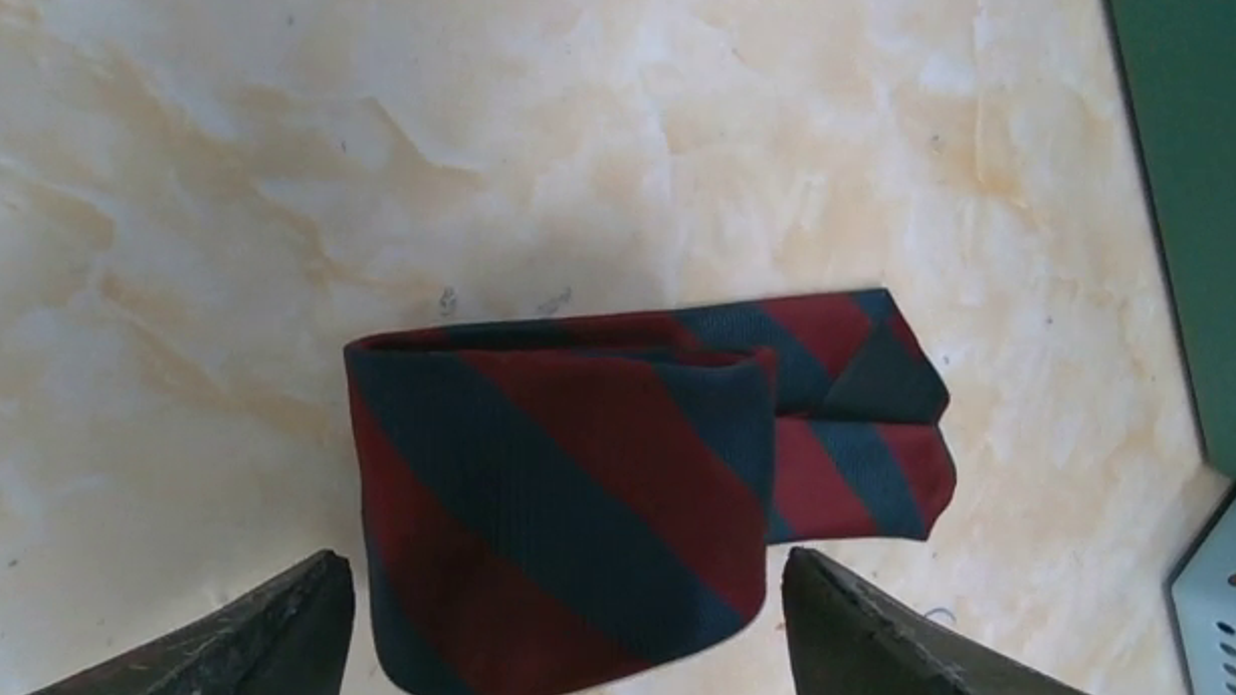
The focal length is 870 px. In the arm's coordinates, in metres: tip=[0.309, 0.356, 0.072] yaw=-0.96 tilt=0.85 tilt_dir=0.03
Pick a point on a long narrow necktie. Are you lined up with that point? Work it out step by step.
Long narrow necktie: at (595, 452)
Going straight down, the gripper lands at: (564, 563)
Error right in the image ≈ 0.002 m
Error up in the image ≈ 0.020 m
Image right, in the arm's axes = (cos(yaw), sin(yaw)) = (cos(-0.96), sin(-0.96)) = (0.574, -0.819)
Image up, in the arm's axes = (-sin(yaw), cos(yaw)) = (0.819, 0.574)
Move = error right × image right + error up × image up = 0.002 × (0.574, -0.819) + 0.020 × (0.819, 0.574) = (0.018, 0.010) m
Target = tip + move = (0.309, 0.356) + (0.018, 0.010) = (0.327, 0.366) m
Distance to move = √(0.018² + 0.010²) = 0.021 m
Lined up (within 0.02 m)? 0.021 ≥ 0.02, so no
